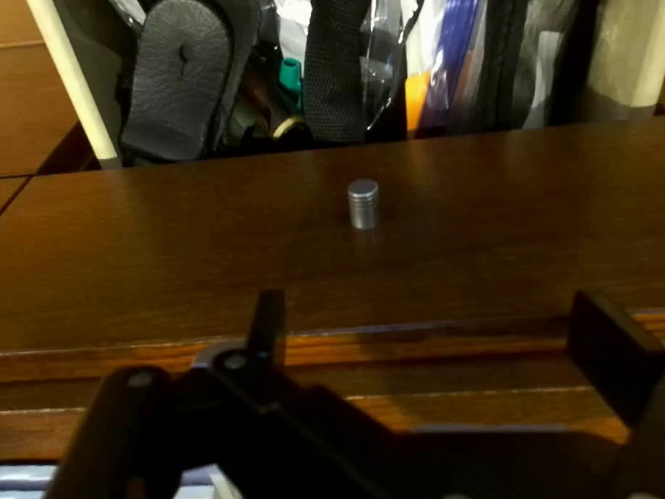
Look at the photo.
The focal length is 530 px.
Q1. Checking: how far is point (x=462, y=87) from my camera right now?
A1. 25.7 centimetres

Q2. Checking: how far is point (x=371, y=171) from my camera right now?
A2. 24.0 centimetres

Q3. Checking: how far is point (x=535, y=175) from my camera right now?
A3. 22.3 centimetres

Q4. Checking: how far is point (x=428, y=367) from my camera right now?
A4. 17.5 centimetres

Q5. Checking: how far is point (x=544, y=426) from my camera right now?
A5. 17.3 centimetres

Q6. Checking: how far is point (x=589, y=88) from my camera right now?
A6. 30.2 centimetres

